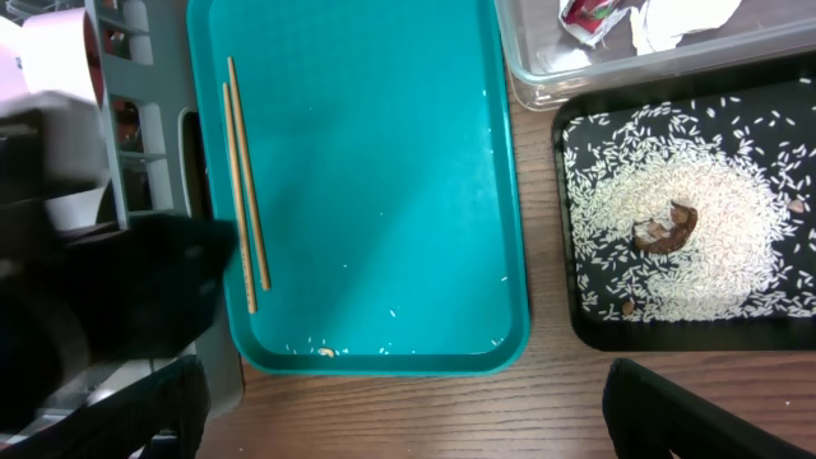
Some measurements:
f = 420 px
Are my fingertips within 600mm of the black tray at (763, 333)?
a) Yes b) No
a
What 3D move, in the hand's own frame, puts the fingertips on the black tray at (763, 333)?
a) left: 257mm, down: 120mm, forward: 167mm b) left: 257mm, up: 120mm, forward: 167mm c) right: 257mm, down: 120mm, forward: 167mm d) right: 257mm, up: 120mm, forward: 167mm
c
